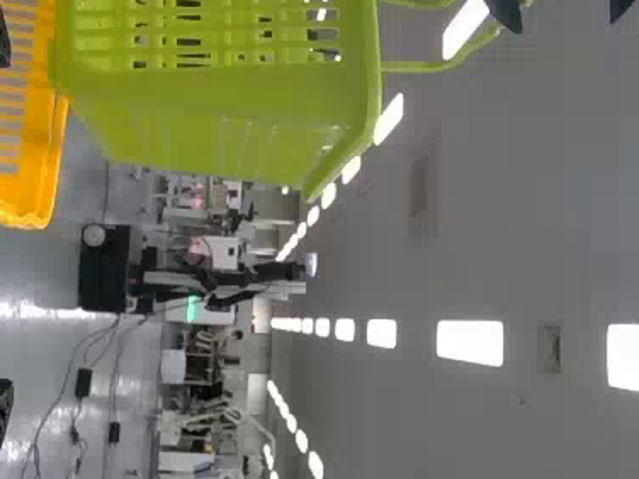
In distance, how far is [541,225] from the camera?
3764 mm

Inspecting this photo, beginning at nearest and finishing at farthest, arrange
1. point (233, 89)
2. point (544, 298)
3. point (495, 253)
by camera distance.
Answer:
1. point (233, 89)
2. point (544, 298)
3. point (495, 253)

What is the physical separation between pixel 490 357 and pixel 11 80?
13.498 feet

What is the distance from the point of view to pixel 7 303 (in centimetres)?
303.0

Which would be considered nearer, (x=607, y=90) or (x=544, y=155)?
(x=607, y=90)

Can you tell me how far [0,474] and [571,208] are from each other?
307.0 cm

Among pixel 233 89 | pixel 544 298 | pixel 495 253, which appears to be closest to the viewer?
pixel 233 89

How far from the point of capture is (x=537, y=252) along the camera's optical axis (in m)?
3.79

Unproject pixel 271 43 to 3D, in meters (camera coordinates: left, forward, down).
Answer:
(0.027, 0.361, -0.107)

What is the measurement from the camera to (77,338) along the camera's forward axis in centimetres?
442.1

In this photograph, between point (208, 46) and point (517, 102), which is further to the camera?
point (517, 102)

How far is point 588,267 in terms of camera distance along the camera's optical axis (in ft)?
10.72

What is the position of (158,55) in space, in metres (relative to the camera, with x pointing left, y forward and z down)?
(0.087, 0.354, -0.100)

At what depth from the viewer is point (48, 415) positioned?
3.83 meters

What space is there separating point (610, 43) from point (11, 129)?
10.502 feet

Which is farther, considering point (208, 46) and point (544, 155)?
point (544, 155)

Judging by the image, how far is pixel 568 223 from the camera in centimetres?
347.0

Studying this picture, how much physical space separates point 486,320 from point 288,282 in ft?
4.38

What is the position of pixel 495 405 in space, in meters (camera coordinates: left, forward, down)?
(-1.075, 4.228, 1.020)

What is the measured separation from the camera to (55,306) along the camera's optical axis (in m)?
3.84

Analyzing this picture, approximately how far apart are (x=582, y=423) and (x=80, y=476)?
11.306ft

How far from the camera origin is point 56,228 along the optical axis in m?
3.77

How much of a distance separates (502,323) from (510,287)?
24.0 centimetres
